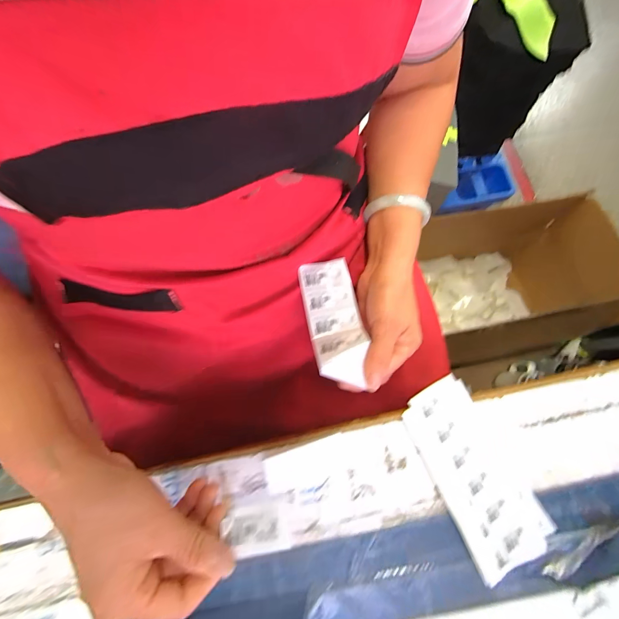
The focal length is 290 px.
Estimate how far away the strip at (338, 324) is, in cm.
29.4
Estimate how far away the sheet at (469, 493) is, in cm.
27.7
